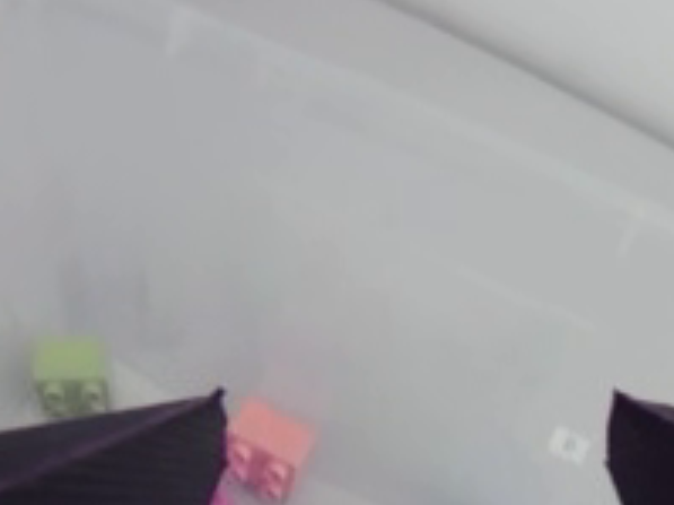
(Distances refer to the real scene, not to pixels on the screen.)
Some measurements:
Kindly provide the distance between the point at (106, 347) and the point at (299, 38). No need to be exact. Answer: roughly 285 millimetres
what's the real distance the point at (299, 276) to the point at (187, 93)
No need to be exact. Answer: My estimate is 69 millimetres.
Ranking the point at (106, 347) and the point at (127, 72) by distance from the camera, which comes out farther? Answer: That's the point at (106, 347).
From the camera, how far is the point at (370, 452)? No need to be exact. Answer: Around 313 millimetres.
